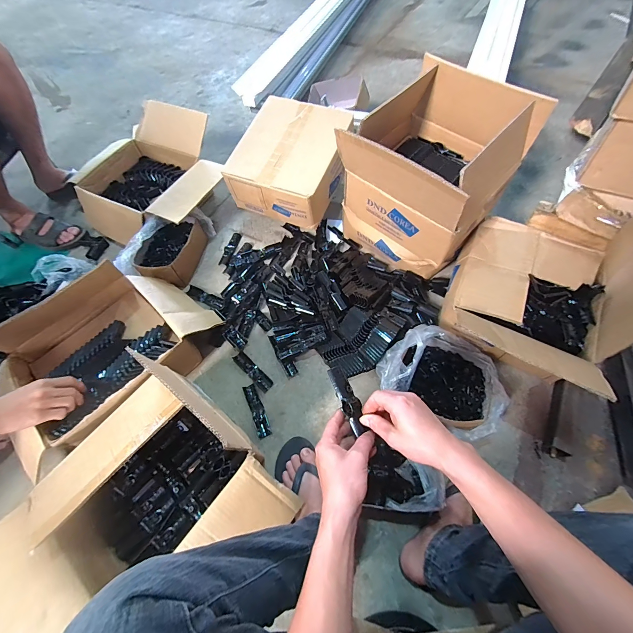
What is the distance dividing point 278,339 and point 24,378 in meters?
0.602

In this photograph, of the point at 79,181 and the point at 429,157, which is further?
the point at 79,181

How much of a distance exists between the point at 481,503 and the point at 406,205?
1.861ft

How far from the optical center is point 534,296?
69.6cm

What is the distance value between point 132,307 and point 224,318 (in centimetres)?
24.5

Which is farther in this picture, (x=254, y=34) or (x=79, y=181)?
(x=254, y=34)

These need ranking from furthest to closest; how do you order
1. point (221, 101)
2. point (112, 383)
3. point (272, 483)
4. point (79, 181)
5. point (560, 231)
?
point (221, 101) → point (79, 181) → point (560, 231) → point (112, 383) → point (272, 483)

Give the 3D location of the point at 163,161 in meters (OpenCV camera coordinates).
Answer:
(-0.565, -0.571, 1.113)

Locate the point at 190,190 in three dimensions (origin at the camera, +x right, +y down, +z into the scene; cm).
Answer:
(-38.9, -38.7, 93.2)

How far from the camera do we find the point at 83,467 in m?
0.564

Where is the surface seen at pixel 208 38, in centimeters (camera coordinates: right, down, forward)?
(-65.6, -168.0, 181.9)

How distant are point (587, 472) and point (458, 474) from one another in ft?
1.660

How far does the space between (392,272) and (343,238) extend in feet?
0.651

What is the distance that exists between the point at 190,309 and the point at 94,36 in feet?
7.682

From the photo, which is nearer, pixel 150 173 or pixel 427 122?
pixel 427 122

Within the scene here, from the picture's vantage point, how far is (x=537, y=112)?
644 millimetres

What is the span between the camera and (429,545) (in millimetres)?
530

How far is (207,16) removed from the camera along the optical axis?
6.325 feet

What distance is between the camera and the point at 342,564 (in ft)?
1.123

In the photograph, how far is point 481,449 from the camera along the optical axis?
676 mm

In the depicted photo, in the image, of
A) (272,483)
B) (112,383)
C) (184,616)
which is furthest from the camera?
(112,383)

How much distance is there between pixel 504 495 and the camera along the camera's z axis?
348 mm

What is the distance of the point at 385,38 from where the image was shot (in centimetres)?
168.0
